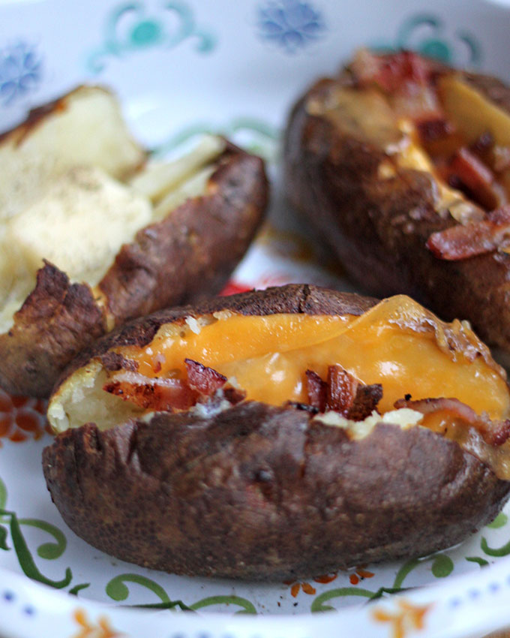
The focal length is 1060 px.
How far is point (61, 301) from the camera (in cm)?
31.2
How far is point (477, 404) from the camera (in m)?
0.28
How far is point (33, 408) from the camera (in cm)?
33.0
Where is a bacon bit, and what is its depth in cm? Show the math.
Location: (154, 392)
Edges: (103, 386), (197, 398)
Size in the image = √((197 − 103)² + (398 − 386)²) = 95 px
True size ≈ 2.5 cm
Depth = focal length × true size / size in the image = 1060 × 2.5 / 95 = 27.9 cm
